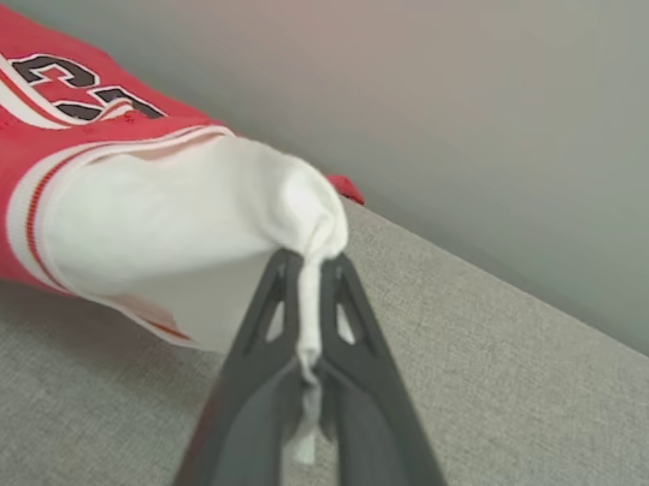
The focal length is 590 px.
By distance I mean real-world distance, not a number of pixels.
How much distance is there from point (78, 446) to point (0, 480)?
0.025 m

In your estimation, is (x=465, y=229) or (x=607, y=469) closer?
(x=607, y=469)

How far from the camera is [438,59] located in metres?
0.410

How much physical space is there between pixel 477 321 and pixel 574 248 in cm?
20.6

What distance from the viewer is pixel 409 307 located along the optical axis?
0.285 metres

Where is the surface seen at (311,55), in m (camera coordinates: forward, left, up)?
(0.459, 0.011, 0.147)

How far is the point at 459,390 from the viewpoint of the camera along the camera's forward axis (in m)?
0.264

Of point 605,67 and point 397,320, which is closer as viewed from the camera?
point 397,320

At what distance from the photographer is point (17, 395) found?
0.203 metres

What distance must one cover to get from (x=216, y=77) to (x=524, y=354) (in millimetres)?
362

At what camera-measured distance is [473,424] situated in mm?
256

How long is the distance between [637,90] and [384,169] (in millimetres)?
195

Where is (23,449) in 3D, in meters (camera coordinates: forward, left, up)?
(0.194, 0.101, -0.069)

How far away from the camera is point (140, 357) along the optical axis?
0.737 feet

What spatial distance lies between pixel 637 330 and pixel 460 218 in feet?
0.530

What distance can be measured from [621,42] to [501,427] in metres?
0.237

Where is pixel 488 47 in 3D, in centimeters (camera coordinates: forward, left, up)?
(38.8, -10.6, 12.8)

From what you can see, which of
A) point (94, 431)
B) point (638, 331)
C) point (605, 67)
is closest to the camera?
point (94, 431)

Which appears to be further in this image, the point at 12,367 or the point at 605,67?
the point at 605,67

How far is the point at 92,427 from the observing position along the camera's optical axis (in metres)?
0.205

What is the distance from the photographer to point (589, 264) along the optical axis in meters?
0.464

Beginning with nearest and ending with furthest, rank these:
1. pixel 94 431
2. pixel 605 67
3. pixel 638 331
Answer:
pixel 94 431 < pixel 605 67 < pixel 638 331

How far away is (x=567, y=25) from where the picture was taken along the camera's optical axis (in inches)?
14.03
